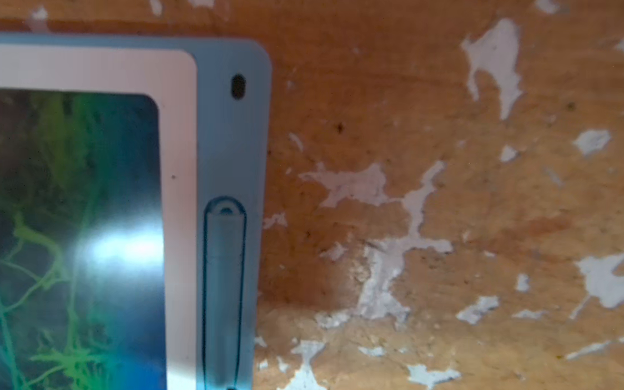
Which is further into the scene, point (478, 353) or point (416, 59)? point (478, 353)
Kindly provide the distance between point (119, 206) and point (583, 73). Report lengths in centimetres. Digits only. 10.5
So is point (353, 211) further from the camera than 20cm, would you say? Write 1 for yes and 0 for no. 0
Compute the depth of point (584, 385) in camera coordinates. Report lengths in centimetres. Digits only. 11.9
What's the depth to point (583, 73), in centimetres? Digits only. 9.3
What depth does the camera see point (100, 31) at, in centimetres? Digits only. 7.5
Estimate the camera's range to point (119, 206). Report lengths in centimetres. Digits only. 8.5
